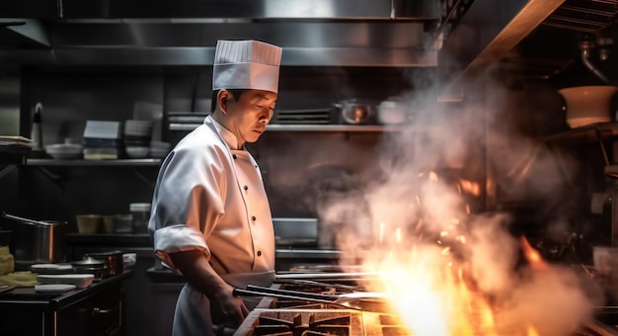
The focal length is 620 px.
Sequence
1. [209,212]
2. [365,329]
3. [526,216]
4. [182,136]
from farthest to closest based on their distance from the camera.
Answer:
[182,136]
[526,216]
[209,212]
[365,329]

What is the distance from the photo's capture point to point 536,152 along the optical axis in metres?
4.08

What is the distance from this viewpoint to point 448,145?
16.1 ft

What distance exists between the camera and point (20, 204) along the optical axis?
16.3 feet

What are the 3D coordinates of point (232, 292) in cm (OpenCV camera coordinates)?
(-24, 39, 194)

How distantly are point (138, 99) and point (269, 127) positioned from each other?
131 centimetres

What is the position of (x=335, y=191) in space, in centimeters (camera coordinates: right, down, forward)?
(21, 19, 505)

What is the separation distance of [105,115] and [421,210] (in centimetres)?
269

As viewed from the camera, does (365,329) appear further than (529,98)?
No

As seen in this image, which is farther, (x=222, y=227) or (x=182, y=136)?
(x=182, y=136)

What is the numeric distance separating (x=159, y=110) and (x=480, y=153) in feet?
8.47

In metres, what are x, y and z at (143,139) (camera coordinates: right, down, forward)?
(-1.28, -0.22, 4.83)

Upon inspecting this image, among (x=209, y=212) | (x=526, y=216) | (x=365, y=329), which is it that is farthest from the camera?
(x=526, y=216)

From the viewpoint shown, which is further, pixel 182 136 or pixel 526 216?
pixel 182 136

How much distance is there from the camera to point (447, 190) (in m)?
4.86

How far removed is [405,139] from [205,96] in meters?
1.67

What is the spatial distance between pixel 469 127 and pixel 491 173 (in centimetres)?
64

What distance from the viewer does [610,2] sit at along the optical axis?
5.79ft

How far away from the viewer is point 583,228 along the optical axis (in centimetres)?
363

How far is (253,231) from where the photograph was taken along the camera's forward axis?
2299mm

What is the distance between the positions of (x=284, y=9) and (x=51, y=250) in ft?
6.31

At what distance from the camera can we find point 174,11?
3184 mm

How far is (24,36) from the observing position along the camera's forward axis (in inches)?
173
